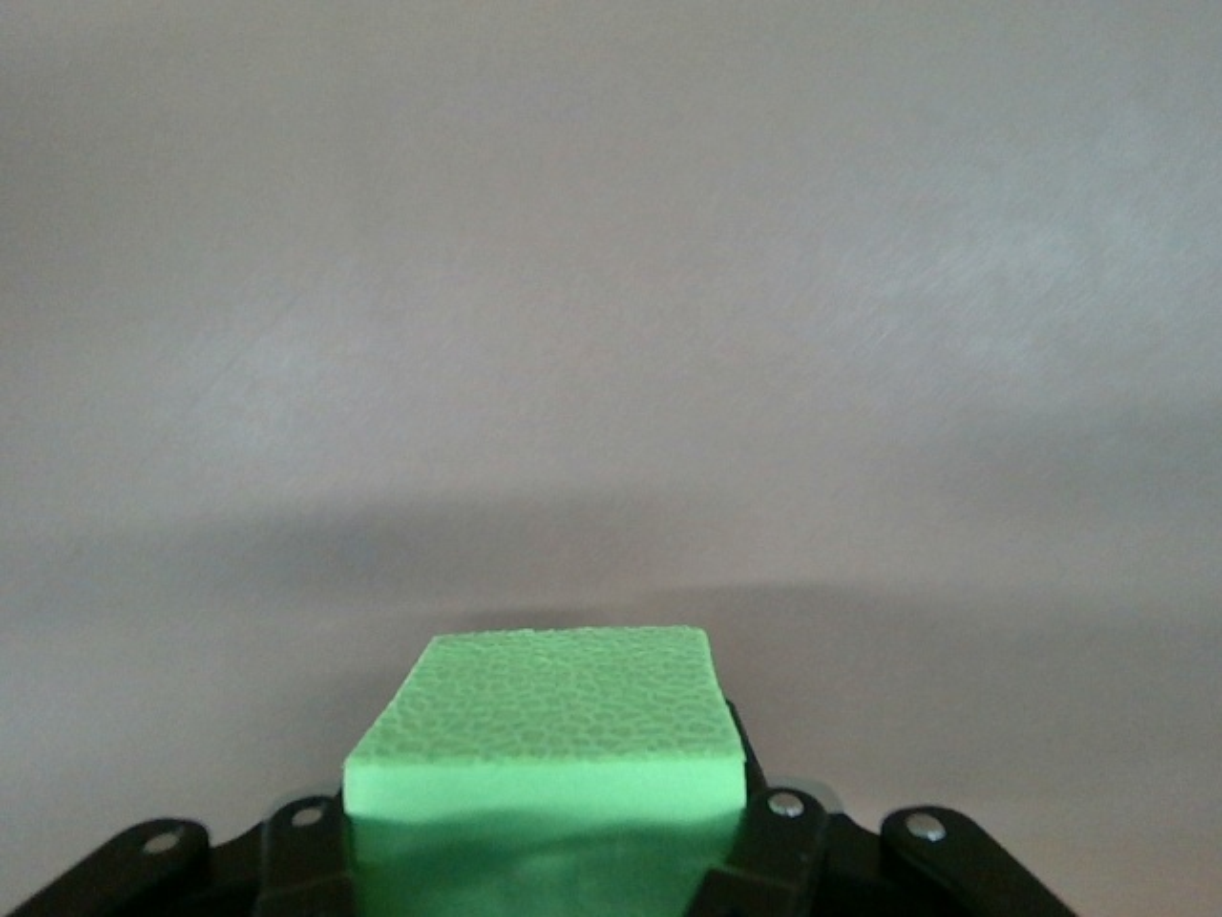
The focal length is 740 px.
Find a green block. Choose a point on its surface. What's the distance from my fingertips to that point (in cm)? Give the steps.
Where the fingertips would meet: at (567, 730), depth ~ 16.4 cm
Green block: at (545, 772), depth ~ 10.4 cm
Forward = object depth - fingertip depth = 10.4 - 16.4 = -6.0 cm
Right of the fingertips ~ 0.1 cm
Down from the fingertips ~ -1.6 cm
Distance = sqrt(forward**2 + right**2 + down**2) = sqrt((-6.0)**2 + 0.1**2 + (-1.6)**2) = 6.2 cm
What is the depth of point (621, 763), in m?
0.104
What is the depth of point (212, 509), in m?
0.243
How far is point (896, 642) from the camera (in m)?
0.220
